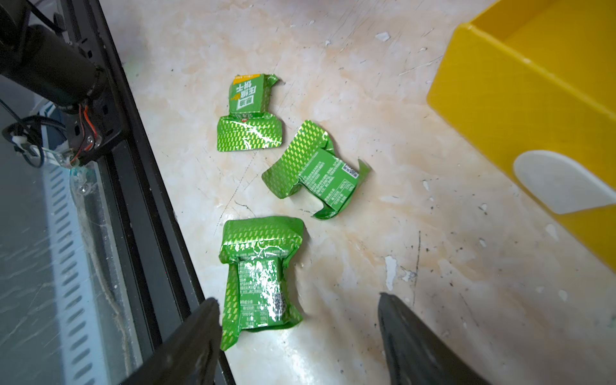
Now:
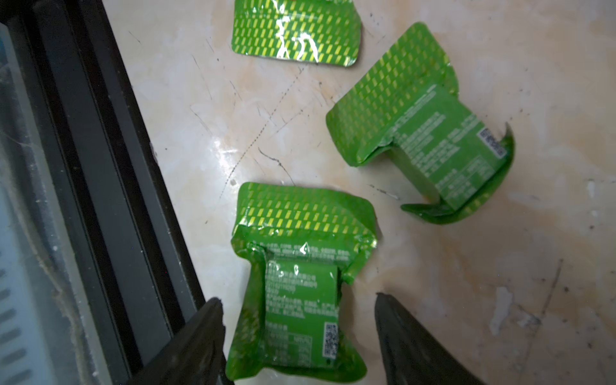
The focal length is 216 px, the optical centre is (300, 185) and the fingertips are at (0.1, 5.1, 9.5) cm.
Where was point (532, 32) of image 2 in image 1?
[373, 110]
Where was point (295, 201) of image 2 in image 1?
[254, 225]
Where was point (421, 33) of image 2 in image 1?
[310, 124]
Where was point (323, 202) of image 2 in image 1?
[270, 223]
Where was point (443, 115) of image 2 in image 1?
[323, 162]
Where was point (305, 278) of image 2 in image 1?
[260, 267]
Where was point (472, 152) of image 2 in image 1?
[341, 178]
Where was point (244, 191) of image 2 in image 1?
[226, 226]
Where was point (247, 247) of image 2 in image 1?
[229, 259]
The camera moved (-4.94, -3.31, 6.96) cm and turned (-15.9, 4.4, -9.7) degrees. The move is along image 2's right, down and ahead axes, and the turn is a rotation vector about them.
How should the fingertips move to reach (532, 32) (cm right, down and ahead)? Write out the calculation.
Same point in image 1: (373, 110)
Lens distortion: small
With the camera's turn undone = (373, 110) rotated by (15.9, -4.4, 9.7) degrees = (382, 52)
Disparity in x = 382 − 532 = -150 px
Pixels from centre = 382 − 300 = 82 px
Depth = (focal length × move right − pixels from centre × move ahead) / disparity = (216 × (-4.94) − 82 × 6.96) / (-150) = (-1067.04 − 570.72) / (-150) = -1637.76 / (-150) = 10.9 cm
Right of the camera ≈ 11.8 cm
Down from the camera ≈ -7.2 cm
Offset = (right, down, depth) − fingertips = (11.8, -7.2, 10.9) − (0.1, 5.1, 9.5) = (11.7, -12.3, 1.4) cm
Would closing now pinch that exact spot? no
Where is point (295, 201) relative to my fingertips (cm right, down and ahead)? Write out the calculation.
Same point in image 1: (254, 225)
Lens distortion: small
With the camera's turn undone = (254, 225) rotated by (15.9, -4.4, 9.7) degrees = (236, 155)
Disparity in x = 236 − 295 = -59 px
Pixels from centre = 236 − 300 = -64 px
Depth = (focal length × move right − pixels from centre × move ahead) / disparity = (216 × (-4.94) − (-64) × 6.96) / (-59) = (-1067.04 − (-445.44)) / (-59) = -621.6 / (-59) = 10.5 cm
Right of the camera = (x − centre x) × depth / focal length = (295 − 300) × 10.5 / 216 = -0.2 cm
Down from the camera = (y − centre y) × depth / focal length = (201 − 185) × 10.5 / 216 = 0.8 cm
Offset = (right, down, depth) − fingertips = (-0.2, 0.8, 10.5) − (0.1, 5.1, 9.5) = (-0.3, -4.3, 1.0) cm
Would closing now pinch that exact spot? no
